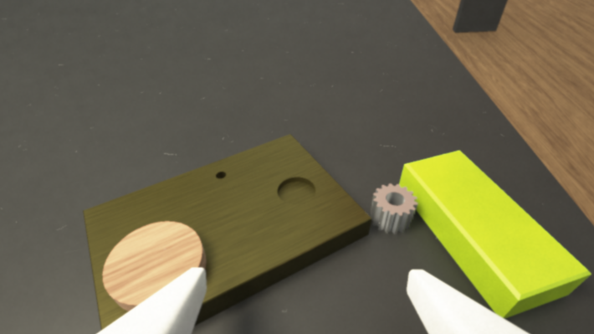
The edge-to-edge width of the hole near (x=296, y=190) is 2.2 cm.
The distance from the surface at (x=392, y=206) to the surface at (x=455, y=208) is 3.0 cm.
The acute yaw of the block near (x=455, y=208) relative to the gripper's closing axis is 73°.
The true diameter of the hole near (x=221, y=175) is 0.6 cm.
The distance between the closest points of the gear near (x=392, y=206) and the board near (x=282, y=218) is 0.6 cm.
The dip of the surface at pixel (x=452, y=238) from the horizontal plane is 90°.
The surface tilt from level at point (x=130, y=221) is 0°.
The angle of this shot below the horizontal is 42°.
